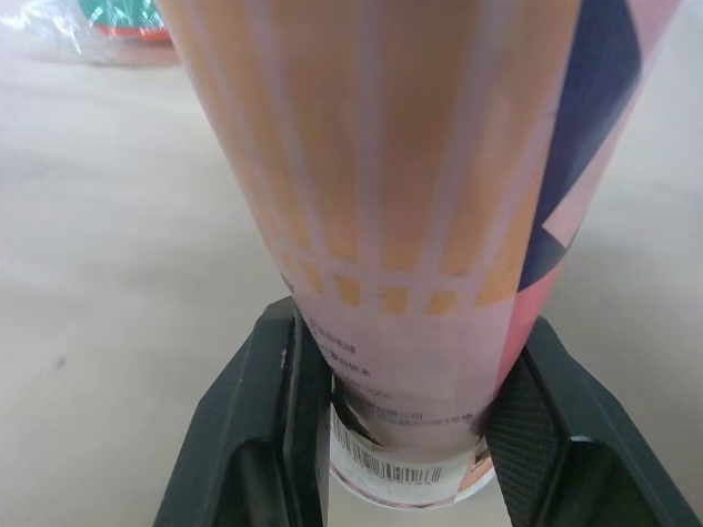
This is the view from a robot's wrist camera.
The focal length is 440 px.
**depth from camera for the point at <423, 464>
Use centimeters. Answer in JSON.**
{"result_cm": 7.6}

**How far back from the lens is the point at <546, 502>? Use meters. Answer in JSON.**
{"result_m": 0.060}

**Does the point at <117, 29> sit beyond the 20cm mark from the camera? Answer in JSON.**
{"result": true}

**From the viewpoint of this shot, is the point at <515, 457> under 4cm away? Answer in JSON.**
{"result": false}

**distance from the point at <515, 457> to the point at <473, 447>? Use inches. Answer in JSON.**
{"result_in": 0.5}

